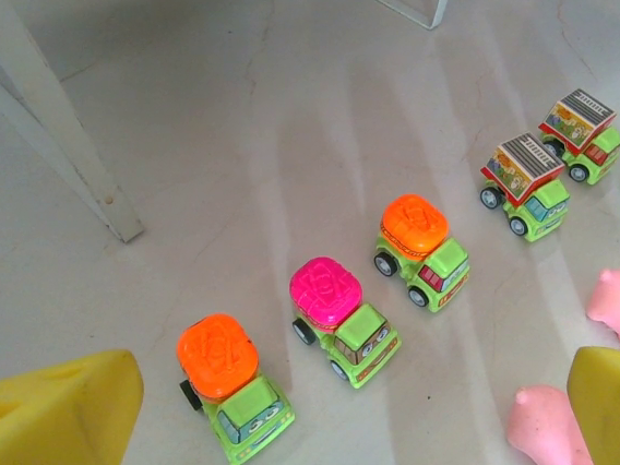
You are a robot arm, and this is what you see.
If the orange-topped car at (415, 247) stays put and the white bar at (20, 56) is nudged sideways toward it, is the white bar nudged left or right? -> right
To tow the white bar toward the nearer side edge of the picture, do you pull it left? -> yes
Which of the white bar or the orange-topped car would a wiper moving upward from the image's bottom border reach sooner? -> the orange-topped car
